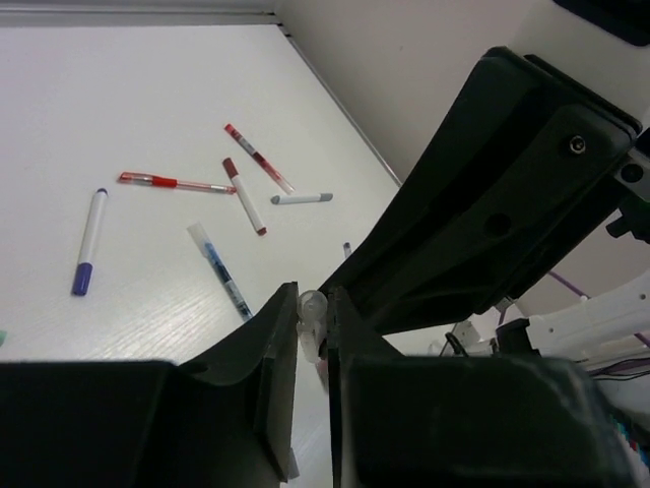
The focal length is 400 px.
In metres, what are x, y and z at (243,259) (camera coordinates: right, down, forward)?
(-0.111, 0.020, 0.518)

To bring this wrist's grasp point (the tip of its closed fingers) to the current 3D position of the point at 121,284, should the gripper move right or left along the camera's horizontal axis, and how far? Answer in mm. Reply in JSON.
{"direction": "left", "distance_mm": 209}

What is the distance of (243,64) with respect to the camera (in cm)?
70.1

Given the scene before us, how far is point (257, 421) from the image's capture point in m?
0.068

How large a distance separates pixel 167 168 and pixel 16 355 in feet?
0.868

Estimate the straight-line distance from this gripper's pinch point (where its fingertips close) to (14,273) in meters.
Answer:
0.347

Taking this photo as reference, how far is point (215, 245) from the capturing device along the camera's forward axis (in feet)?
1.648

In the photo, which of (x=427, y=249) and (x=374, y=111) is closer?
(x=427, y=249)

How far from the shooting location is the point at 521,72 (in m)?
0.136

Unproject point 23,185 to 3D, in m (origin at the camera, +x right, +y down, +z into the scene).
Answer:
(-0.305, -0.059, 0.394)

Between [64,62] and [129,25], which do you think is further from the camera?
[129,25]

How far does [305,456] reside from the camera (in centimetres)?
45.0

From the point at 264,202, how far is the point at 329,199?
0.444 feet

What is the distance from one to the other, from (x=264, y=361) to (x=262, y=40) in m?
0.820

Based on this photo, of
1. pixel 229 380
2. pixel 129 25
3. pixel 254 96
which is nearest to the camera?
pixel 229 380

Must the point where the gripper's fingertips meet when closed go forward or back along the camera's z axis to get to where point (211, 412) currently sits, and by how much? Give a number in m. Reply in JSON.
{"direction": "back", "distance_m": 0.101}

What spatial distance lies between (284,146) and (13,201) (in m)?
0.389

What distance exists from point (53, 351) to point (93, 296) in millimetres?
61

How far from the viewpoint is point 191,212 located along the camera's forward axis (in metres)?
0.500

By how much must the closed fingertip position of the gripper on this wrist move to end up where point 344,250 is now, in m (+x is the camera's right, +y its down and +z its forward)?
(0.033, -0.008, 0.498)

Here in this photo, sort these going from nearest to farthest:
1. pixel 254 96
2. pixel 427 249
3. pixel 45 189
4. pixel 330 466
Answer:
pixel 427 249 < pixel 45 189 < pixel 330 466 < pixel 254 96

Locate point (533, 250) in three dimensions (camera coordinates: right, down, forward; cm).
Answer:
(8.8, 0.3, 17.0)

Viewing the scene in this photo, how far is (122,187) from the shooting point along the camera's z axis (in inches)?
18.03

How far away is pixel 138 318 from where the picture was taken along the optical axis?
40.6 centimetres

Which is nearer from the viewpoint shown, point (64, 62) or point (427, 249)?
point (427, 249)

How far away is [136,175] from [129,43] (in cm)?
22.9

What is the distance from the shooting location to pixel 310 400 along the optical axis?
48.7 centimetres
